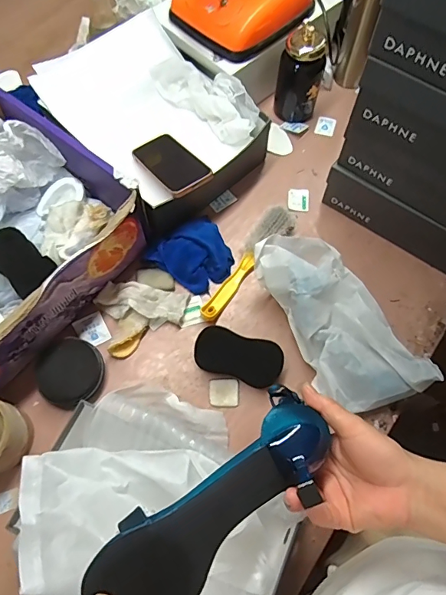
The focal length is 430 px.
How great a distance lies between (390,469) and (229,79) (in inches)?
24.57

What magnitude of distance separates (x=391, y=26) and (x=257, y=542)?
590 mm

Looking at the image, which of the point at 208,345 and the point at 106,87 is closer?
the point at 208,345

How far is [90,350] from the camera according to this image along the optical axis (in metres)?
0.621

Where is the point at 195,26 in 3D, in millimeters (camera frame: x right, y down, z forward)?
(-47, -457, 733)

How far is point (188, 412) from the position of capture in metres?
0.589

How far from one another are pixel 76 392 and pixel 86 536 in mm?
197

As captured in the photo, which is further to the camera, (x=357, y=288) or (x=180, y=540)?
(x=357, y=288)

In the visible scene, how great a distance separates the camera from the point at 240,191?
0.764m

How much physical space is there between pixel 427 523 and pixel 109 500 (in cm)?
31.1

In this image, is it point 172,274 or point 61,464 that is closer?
point 61,464

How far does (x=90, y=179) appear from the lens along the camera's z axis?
0.672 metres

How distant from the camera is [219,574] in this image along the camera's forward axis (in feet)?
1.675

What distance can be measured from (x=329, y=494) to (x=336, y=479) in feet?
0.049

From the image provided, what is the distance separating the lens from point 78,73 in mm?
719

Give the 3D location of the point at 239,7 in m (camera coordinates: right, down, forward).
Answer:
(0.026, -0.463, 0.693)

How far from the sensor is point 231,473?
34.2 centimetres

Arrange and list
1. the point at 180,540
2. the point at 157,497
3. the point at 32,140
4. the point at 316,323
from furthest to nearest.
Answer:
the point at 32,140, the point at 316,323, the point at 157,497, the point at 180,540

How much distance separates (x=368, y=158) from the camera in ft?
2.048

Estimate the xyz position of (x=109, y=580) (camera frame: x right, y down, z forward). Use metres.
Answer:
(-0.086, 0.216, 0.332)

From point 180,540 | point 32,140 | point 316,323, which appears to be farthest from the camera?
point 32,140

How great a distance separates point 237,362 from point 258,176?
34.8cm

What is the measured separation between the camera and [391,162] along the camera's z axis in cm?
60.3
